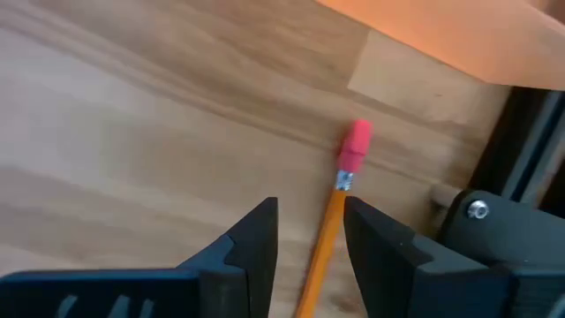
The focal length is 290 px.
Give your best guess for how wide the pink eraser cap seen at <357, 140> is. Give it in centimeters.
1.2 centimeters
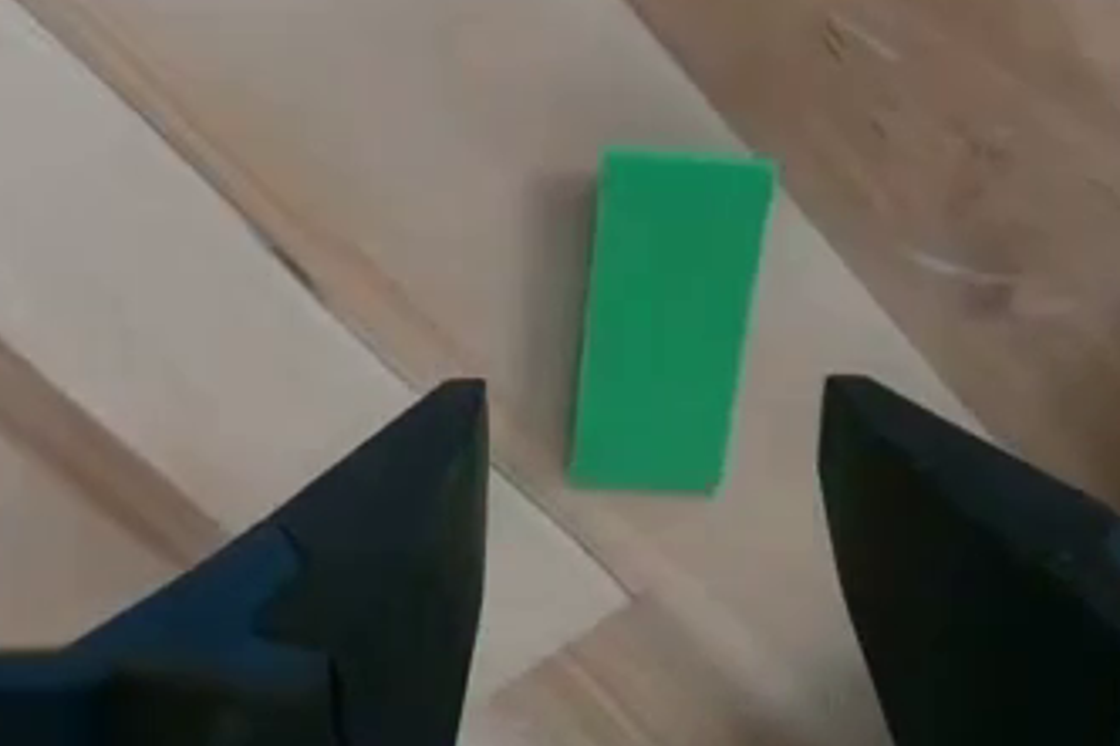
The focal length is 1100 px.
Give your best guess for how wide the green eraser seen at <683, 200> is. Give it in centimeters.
2.0 centimeters
